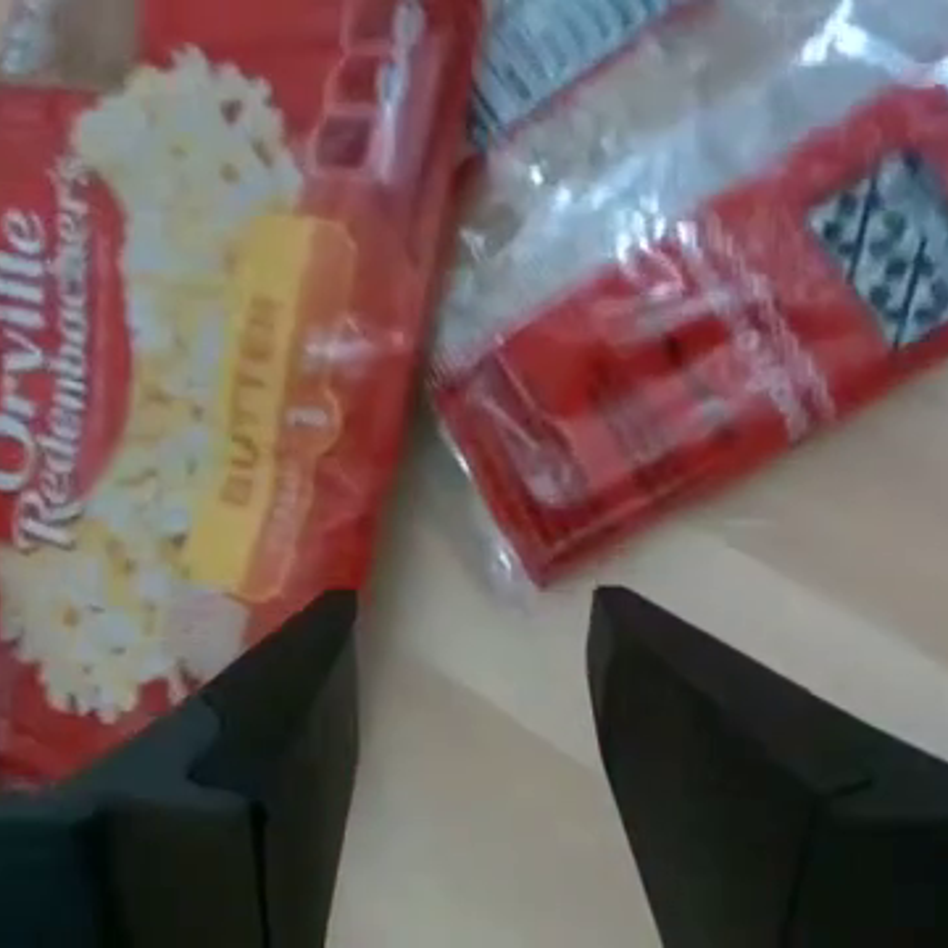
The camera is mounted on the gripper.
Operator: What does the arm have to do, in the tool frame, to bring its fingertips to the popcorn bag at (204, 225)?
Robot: left 1.7 inches; up 1.8 inches; forward 2.2 inches
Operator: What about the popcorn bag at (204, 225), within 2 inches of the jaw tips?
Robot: no
